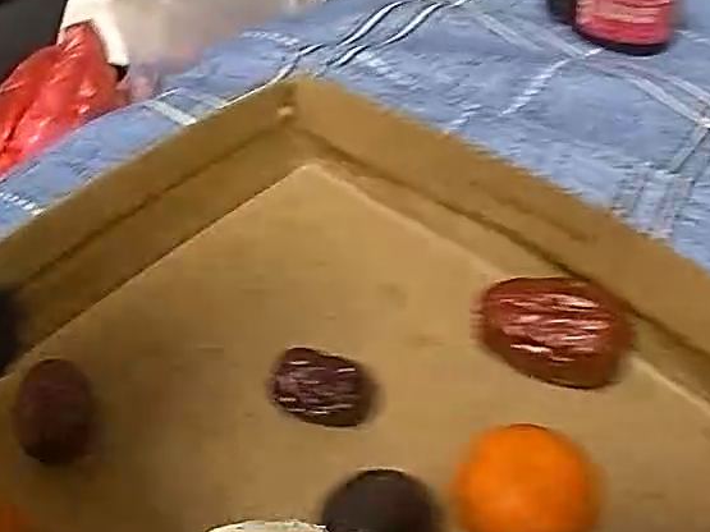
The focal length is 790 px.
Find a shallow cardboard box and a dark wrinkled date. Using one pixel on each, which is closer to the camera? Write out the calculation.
Shallow cardboard box: at (303, 214), depth ≈ 27.3 cm
Dark wrinkled date: at (317, 386), depth ≈ 20.6 cm
Comparison: 20.6 < 27.3
Closer: dark wrinkled date
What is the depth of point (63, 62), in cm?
65.5
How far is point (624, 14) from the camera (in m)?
0.31
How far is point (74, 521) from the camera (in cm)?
20.5
